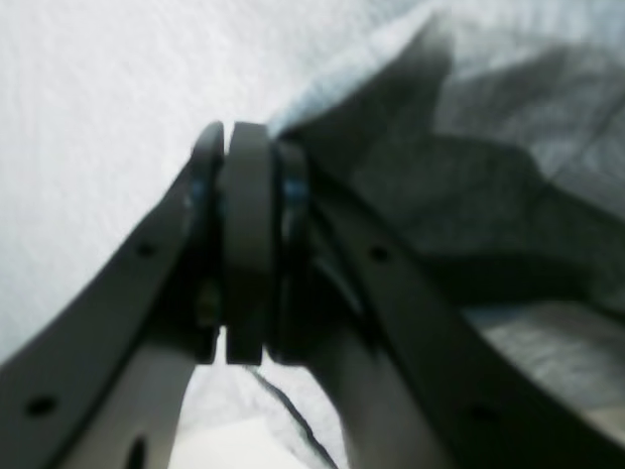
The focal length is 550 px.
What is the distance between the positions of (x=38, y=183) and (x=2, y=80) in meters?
0.071

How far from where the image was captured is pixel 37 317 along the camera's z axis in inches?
17.17

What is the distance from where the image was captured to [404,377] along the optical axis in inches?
2.57

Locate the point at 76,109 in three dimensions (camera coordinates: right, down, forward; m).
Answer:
(-0.132, -0.069, 0.293)

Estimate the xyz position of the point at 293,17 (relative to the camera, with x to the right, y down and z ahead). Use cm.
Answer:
(-0.7, -7.3, 18.4)

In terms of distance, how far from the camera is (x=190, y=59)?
0.729 feet

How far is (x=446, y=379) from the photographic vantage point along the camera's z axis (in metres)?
0.065

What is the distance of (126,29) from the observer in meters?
0.243

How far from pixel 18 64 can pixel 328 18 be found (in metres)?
0.237

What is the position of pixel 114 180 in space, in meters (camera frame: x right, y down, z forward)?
(-0.109, -0.030, 0.292)

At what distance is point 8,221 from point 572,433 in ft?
1.438

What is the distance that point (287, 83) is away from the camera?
19.6cm

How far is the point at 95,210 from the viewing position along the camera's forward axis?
0.317m

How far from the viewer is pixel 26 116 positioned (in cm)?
33.4

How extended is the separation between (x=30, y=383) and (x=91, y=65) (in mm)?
249

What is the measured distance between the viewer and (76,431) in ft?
0.178
